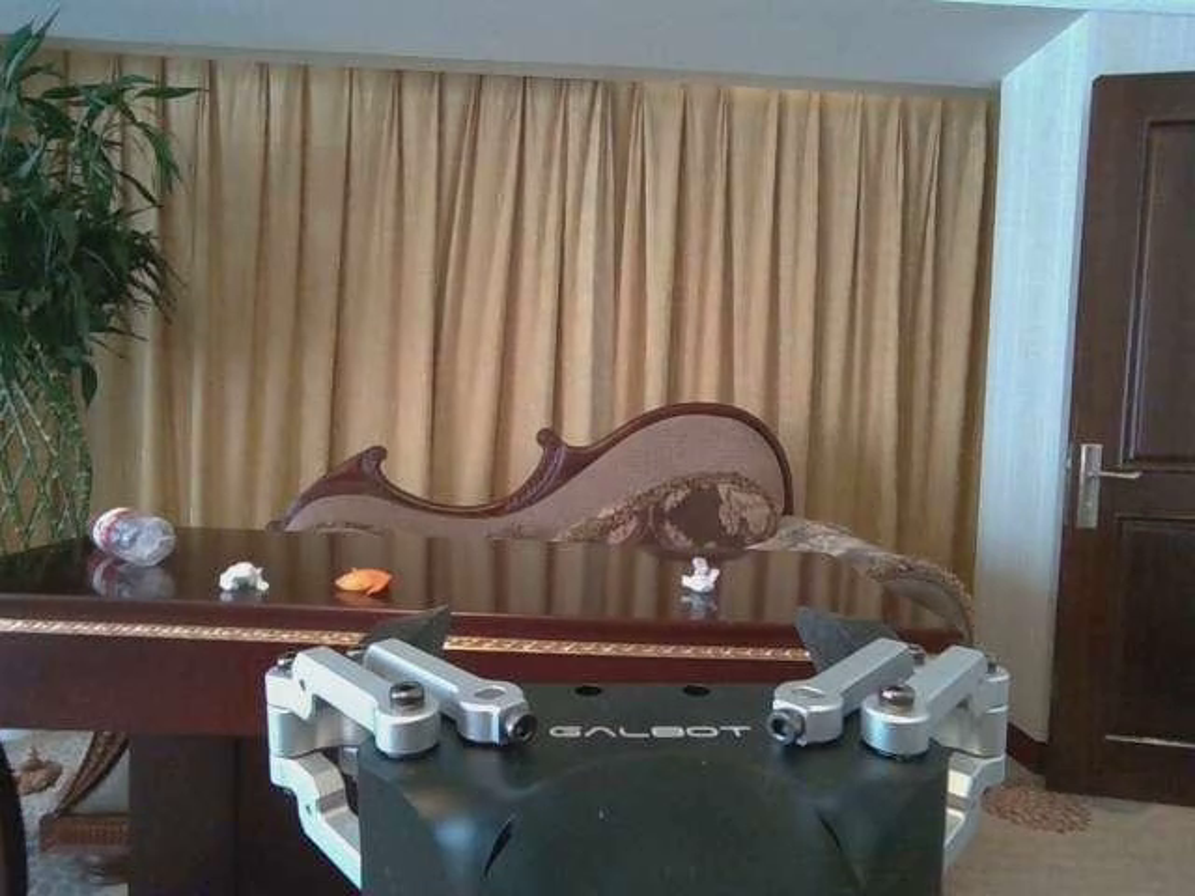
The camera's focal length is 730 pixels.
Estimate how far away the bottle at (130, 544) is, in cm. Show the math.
Real span ≈ 6.3 cm
Endpoints: (125, 561), (140, 514)
Span in the image = √((140 − 125)² + (561 − 514)²) = 49 px
Distance = focal length × real span ÷ span in the image = 730 × 6.3 ÷ 49 = 93.9 cm
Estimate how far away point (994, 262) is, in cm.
248.6
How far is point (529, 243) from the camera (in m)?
2.86
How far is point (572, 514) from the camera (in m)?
2.30
